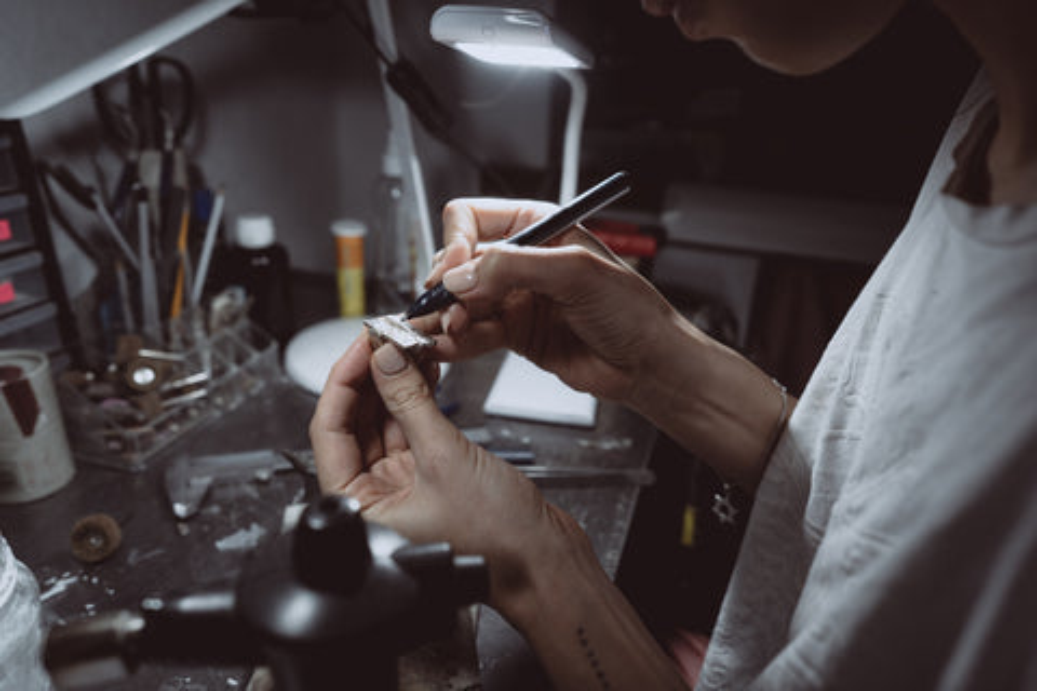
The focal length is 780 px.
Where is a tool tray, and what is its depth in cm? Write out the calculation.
Pixel: (158, 404)
Edges: (70, 437), (277, 348)
Size in the image = √((277 − 70)² + (437 − 348)²) = 225 px
Actual size ≈ 13.9 cm
Distance = focal length × actual size / size in the image = 780 × 13.9 / 225 = 48.2 cm
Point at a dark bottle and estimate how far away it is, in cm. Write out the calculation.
Pixel: (262, 275)
Edges: (245, 217), (281, 344)
Size in the image = √((281 − 245)² + (344 − 217)²) = 132 px
Actual size ≈ 10.0 cm
Distance = focal length × actual size / size in the image = 780 × 10.0 / 132 = 59.1 cm
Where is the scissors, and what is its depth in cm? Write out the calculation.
Pixel: (154, 154)
Edges: (141, 63), (176, 314)
Size in the image = √((176 − 141)² + (314 − 63)²) = 253 px
Actual size ≈ 16.8 cm
Distance = focal length × actual size / size in the image = 780 × 16.8 / 253 = 51.8 cm
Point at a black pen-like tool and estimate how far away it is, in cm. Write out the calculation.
Pixel: (536, 234)
Edges: (405, 316), (629, 175)
Size in the image = √((629 − 405)² + (316 − 175)²) = 265 px
Actual size ≈ 13.4 cm
Distance = focal length × actual size / size in the image = 780 × 13.4 / 265 = 39.4 cm
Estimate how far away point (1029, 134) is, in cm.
28.4
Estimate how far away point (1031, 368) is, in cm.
25.2
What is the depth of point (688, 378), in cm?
41.7
